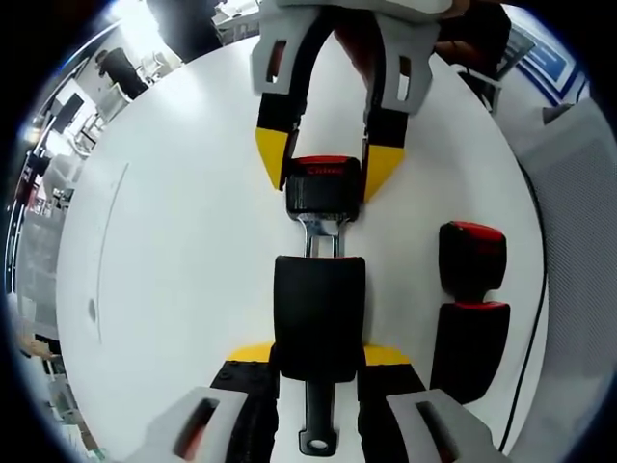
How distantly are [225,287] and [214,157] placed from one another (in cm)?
12.8

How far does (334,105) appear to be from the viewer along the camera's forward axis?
6.86 inches

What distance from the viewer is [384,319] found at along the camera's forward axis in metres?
0.124

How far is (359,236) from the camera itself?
139mm

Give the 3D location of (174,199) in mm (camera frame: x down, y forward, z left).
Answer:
(-47, 166, 144)

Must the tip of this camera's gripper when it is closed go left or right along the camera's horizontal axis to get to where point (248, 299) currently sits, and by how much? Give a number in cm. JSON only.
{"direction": "left", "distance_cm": 5.3}

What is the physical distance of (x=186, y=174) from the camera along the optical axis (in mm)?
172

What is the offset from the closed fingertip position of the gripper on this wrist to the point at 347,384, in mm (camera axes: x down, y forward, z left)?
(37, 0, -17)

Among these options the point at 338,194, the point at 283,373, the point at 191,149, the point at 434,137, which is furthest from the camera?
the point at 191,149

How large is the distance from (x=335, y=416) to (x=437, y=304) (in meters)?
0.110

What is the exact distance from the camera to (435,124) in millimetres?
159

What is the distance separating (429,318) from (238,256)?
146 mm

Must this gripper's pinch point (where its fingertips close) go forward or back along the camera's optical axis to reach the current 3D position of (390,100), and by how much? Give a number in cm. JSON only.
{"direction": "back", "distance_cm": 3.2}

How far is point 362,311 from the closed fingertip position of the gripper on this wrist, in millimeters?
34

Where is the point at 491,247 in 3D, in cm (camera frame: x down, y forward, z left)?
(0.1, 9.5, -11.1)

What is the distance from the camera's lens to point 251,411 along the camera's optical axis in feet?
0.148

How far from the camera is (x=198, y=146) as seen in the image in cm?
18.1

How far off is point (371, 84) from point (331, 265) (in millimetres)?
106

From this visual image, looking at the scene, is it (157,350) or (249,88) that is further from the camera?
(249,88)

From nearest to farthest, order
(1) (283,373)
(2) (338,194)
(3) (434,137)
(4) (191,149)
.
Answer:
(1) (283,373) → (2) (338,194) → (3) (434,137) → (4) (191,149)

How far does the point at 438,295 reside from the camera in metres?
0.124

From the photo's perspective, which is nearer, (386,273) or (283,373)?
(283,373)

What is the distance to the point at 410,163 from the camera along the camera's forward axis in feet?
0.491

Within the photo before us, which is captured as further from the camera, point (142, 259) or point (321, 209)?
point (142, 259)

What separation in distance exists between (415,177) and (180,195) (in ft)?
0.715

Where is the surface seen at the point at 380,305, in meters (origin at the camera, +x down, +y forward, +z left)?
(0.040, 0.127, -0.042)
